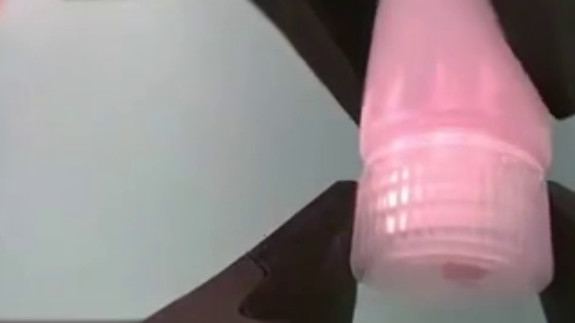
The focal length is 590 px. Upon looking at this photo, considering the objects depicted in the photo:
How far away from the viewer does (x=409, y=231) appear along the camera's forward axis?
0.09 meters

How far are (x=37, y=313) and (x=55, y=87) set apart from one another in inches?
4.95

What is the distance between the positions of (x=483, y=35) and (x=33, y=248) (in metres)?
0.21

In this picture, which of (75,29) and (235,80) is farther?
(75,29)

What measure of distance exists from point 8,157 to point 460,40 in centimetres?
25.8

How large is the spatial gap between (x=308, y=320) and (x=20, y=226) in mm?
223

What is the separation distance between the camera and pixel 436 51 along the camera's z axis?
96 millimetres

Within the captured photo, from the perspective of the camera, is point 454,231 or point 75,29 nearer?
point 454,231

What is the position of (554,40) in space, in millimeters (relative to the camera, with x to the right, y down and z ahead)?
(44, -20, 90)

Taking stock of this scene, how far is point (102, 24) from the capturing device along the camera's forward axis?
0.33 meters

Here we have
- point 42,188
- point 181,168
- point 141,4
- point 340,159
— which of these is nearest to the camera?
point 340,159

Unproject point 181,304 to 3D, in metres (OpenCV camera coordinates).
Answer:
(-0.011, 0.015, 0.067)

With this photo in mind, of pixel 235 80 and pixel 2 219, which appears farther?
pixel 2 219

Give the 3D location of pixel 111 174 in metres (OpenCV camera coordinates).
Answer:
(-0.069, 0.004, 0.250)

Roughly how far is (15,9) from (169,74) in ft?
0.61

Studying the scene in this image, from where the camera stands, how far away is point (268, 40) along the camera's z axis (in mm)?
243

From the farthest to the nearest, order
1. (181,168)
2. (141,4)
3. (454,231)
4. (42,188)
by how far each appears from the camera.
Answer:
(141,4) → (42,188) → (181,168) → (454,231)

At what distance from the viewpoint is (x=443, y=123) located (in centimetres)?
9.0

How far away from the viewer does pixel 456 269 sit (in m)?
0.09

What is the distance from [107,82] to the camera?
29.1 centimetres

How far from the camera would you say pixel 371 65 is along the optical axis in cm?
10.9

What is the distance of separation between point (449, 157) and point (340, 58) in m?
0.04

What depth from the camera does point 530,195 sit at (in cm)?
8.6
